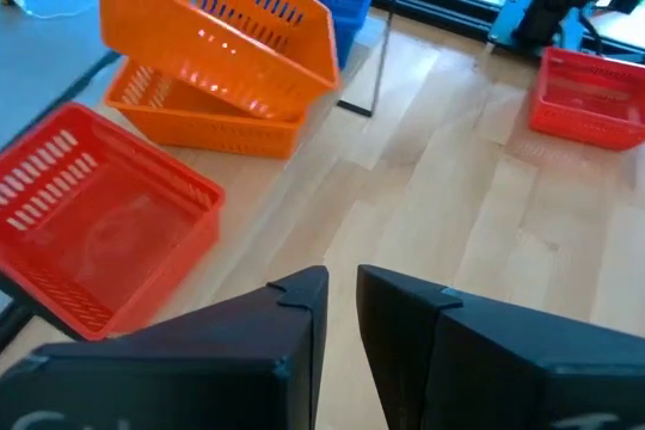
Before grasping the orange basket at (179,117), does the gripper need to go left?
yes
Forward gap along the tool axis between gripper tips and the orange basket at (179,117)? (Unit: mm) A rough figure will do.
185
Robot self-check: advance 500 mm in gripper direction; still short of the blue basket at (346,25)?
no
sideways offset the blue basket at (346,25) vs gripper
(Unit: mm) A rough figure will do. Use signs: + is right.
+23
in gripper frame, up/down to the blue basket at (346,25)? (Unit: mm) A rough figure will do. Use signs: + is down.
-98
